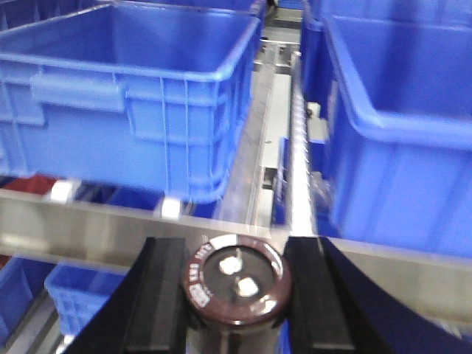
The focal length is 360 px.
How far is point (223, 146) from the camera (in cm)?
46.3
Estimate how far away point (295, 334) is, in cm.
8.9
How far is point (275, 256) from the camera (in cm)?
9.8
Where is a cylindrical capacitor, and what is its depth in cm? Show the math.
Position in the image: (237, 278)
Endpoints: (186, 294), (290, 294)
Span in the image = 290 − 186 = 104 px
Physical span ≈ 2.5 cm
Depth = focal length × physical span ÷ span in the image = 360 × 2.5 ÷ 104 = 8.7 cm
